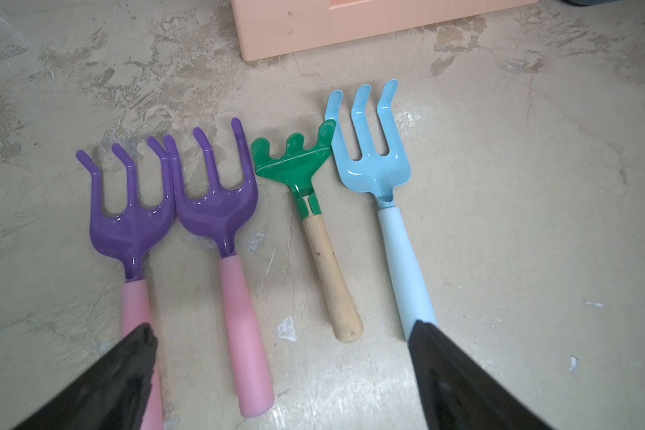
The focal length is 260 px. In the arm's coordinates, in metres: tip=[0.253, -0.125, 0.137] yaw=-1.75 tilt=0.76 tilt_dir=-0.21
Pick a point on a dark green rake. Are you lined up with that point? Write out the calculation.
Dark green rake: at (292, 160)
Where the gripper would land if lowered vertically: (284, 301)
Gap right in the picture ≈ 0.006 m
Gap up in the picture ≈ 0.112 m
Picture right, in the arm's axes = (cos(yaw), sin(yaw)) = (cos(-1.75), sin(-1.75)) = (-0.178, -0.984)
Picture up, in the arm's axes = (-sin(yaw), cos(yaw)) = (0.984, -0.178)
Move = gap right × picture right + gap up × picture up = 0.006 × (-0.178, -0.984) + 0.112 × (0.984, -0.178) = (0.109, -0.026) m
New position = tip + move = (0.253, -0.125) + (0.109, -0.026) = (0.362, -0.151) m
Length of the move = √(0.109² + (-0.026)²) = 0.112 m
Lined up (within 0.02 m)? 0.112 ≥ 0.02, so no
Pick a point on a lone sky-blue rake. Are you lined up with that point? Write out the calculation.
Lone sky-blue rake: at (370, 160)
Where the gripper would land if lowered vertically: (284, 301)
Gap right in the picture ≈ 0.077 m
Gap up in the picture ≈ 0.113 m
Picture right, in the arm's axes = (cos(yaw), sin(yaw)) = (cos(-1.75), sin(-1.75)) = (-0.178, -0.984)
Picture up, in the arm's axes = (-sin(yaw), cos(yaw)) = (0.984, -0.178)
Move = gap right × picture right + gap up × picture up = 0.077 × (-0.178, -0.984) + 0.113 × (0.984, -0.178) = (0.097, -0.096) m
New position = tip + move = (0.253, -0.125) + (0.097, -0.096) = (0.350, -0.221) m
Length of the move = √(0.097² + (-0.096)²) = 0.136 m
Lined up (within 0.02 m)? 0.136 ≥ 0.02, so no
